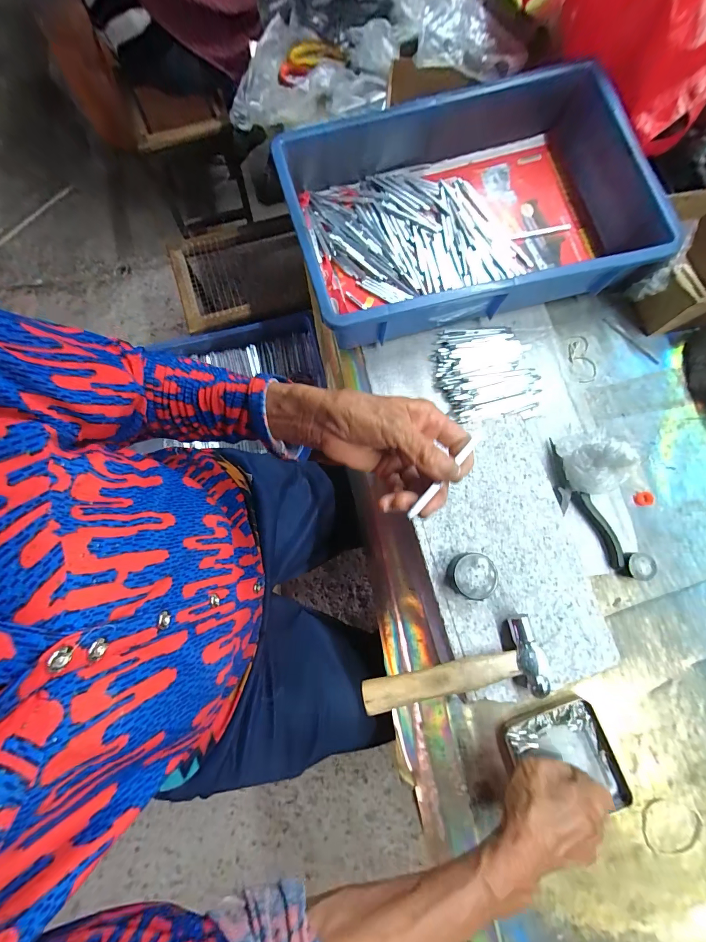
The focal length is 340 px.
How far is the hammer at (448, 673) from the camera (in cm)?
27.8
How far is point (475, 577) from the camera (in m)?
0.286
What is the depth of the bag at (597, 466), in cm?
37.9
